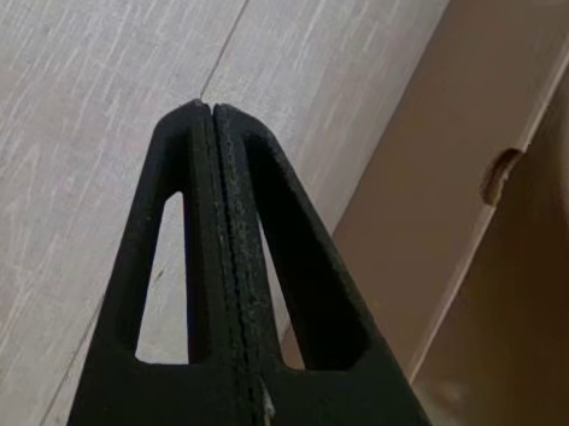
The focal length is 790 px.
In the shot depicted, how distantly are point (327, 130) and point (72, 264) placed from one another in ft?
0.50

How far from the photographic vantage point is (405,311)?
0.38 m

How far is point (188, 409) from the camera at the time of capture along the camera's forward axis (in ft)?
0.26

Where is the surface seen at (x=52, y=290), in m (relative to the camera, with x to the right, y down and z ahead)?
(-0.115, 0.039, 0.376)

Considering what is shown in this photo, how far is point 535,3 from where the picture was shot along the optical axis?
387 millimetres

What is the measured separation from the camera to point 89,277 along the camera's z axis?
38.5 cm

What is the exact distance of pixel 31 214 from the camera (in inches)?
14.40

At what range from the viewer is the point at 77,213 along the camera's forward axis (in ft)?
1.23

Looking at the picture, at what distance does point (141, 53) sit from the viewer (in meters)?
0.38

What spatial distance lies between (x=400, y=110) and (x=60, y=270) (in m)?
0.20

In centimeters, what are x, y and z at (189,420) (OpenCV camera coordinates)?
(-1.0, 2.1, 7.9)

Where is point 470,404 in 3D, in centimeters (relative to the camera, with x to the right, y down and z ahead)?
(10.2, 10.8, 47.6)

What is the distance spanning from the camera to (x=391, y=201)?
1.364 feet

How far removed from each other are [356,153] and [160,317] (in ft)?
0.45

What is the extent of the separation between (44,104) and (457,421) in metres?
0.29

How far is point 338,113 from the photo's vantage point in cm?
42.8
